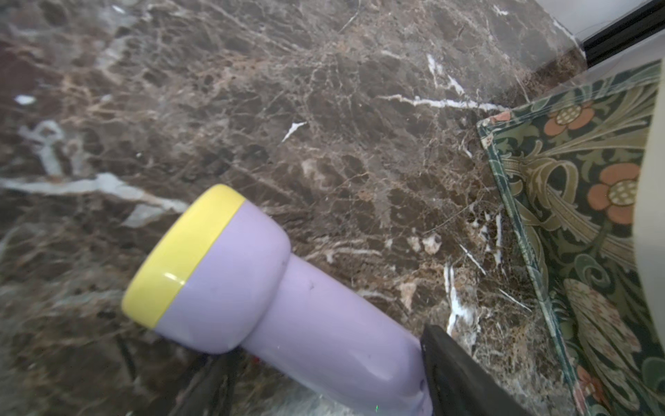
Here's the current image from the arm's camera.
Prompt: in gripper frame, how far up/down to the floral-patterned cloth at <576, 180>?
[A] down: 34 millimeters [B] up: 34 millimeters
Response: [B]

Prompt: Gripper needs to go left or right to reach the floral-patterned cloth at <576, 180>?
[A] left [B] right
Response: [B]

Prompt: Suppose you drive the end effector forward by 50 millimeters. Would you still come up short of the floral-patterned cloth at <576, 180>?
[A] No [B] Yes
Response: [B]

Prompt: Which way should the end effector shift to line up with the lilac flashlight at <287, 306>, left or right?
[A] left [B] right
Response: [A]

